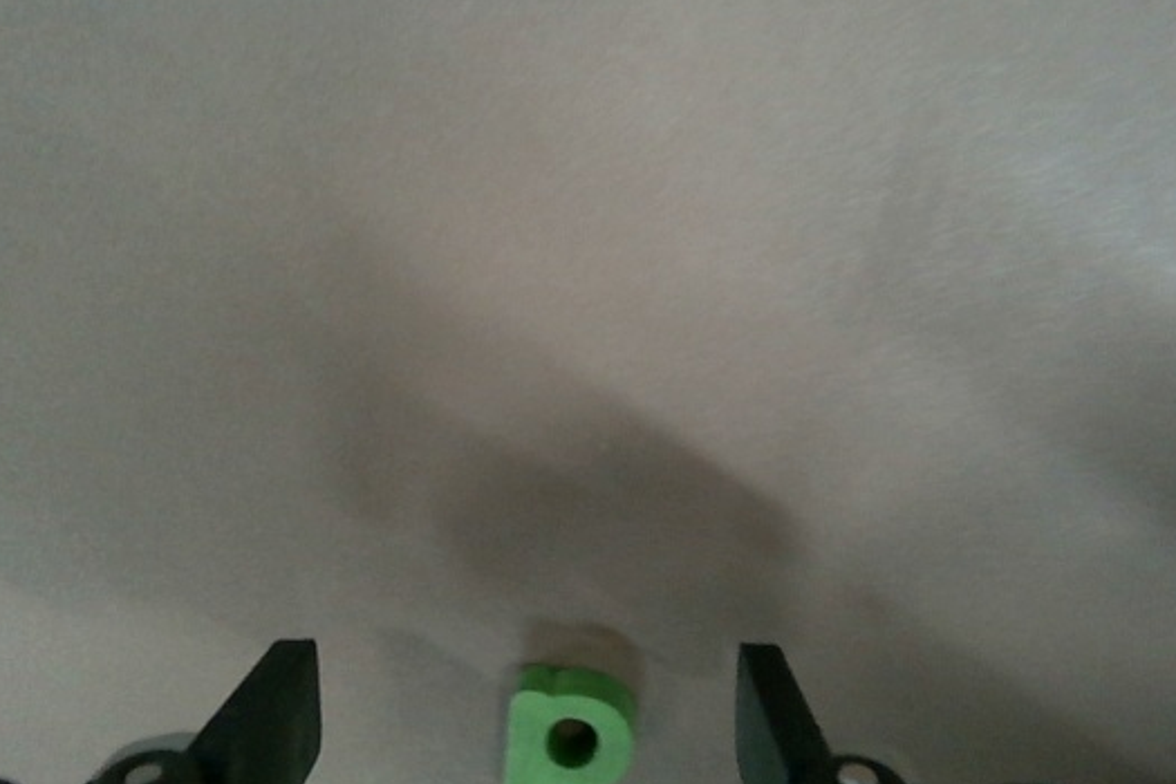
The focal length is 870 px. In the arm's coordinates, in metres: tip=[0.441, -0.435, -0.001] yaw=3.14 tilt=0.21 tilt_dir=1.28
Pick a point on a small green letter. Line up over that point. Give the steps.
Small green letter: pixel (570, 715)
Spot straight below the gripper: (526, 705)
Gap right in the image ≈ 0.008 m
Gap up in the image ≈ 0.000 m
Image right, in the arm's axes = (cos(yaw), sin(yaw)) = (cos(3.14), sin(3.14)) = (-1.000, 0.002)
Image up, in the arm's axes = (-sin(yaw), cos(yaw)) = (-0.002, -1.000)
Move = gap right * image right + gap up * image up = 0.008 * (-1.000, 0.002) + 0.000 * (-0.002, -1.000) = (-0.008, 0.000) m
New position = tip + move = (0.441, -0.435) + (-0.008, 0.000) = (0.433, -0.435) m
Distance to move = sqrt((-0.008)^2 + 0.000^2) = 0.008 m
Lined up already (within 0.02 m)? 0.008 < 0.02, so yes
